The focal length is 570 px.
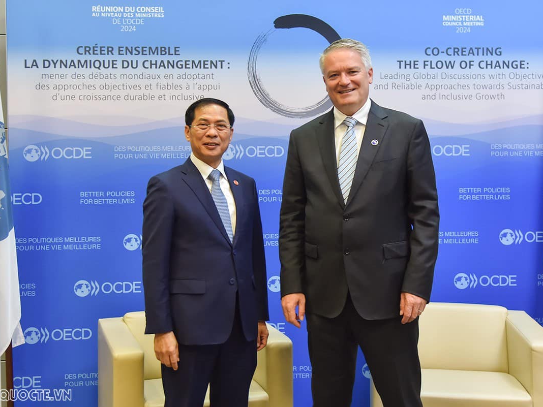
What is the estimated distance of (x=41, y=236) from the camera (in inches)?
139

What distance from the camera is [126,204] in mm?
3583

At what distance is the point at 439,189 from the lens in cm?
364

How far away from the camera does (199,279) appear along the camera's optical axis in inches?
89.1

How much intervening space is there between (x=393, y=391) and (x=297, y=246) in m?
0.68

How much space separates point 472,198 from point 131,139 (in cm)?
217

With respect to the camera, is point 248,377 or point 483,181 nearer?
point 248,377

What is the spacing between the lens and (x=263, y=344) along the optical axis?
2504mm

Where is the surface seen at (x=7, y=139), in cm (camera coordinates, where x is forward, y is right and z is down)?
(351, -159, -38)

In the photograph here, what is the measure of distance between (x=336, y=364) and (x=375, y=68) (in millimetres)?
2007

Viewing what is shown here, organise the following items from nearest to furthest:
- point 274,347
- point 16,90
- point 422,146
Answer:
point 422,146, point 274,347, point 16,90

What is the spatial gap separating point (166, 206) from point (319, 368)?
90cm

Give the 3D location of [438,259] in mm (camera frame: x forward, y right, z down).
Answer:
(3613, 1055, 357)

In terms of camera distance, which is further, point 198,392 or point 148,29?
point 148,29

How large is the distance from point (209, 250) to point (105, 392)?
1200mm

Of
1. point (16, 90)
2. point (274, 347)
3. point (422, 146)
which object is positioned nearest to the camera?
point (422, 146)

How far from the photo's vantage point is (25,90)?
11.5ft

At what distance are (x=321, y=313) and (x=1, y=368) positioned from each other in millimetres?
2405

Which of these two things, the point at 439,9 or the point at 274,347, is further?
the point at 439,9

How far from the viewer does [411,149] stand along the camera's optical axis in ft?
7.29

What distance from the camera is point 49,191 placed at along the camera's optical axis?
3528 millimetres

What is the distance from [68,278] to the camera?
3555mm

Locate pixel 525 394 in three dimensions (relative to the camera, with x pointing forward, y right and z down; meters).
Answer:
(2.83, 1.26, 0.95)
